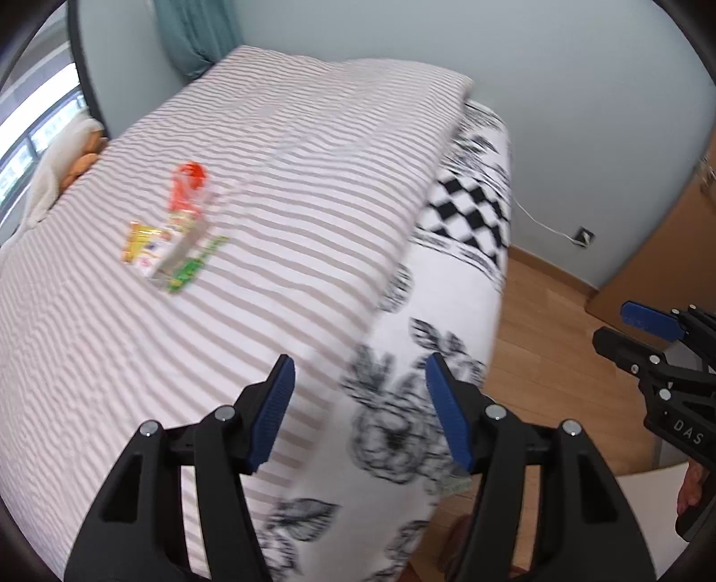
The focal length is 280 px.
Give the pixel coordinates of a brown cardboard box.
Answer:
(662, 250)

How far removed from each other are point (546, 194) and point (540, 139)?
241 mm

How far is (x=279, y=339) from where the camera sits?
24.5cm

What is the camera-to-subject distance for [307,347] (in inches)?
9.88

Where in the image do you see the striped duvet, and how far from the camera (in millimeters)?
(291, 201), 352 millimeters

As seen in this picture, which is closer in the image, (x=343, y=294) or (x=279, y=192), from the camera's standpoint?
(x=343, y=294)

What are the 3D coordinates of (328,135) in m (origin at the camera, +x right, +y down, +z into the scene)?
(-0.059, -0.295, 0.462)

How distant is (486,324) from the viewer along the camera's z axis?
326mm

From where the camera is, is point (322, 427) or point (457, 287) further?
point (457, 287)

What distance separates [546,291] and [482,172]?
37.00 inches

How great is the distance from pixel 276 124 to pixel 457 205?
1.470 feet

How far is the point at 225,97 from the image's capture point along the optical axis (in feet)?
2.195

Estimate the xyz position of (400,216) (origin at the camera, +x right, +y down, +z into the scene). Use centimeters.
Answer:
(5.5, -9.9, 35.6)

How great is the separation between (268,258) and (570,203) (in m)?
1.143

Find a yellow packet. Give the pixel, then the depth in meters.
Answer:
(143,241), 0.313 meters

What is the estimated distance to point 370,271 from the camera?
30.6 centimetres

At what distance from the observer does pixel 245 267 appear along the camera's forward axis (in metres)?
0.292

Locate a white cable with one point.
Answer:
(556,232)

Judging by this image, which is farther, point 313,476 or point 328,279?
point 328,279

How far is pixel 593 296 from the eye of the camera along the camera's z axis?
3.480ft

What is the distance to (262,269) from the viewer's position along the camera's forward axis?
28.8 centimetres
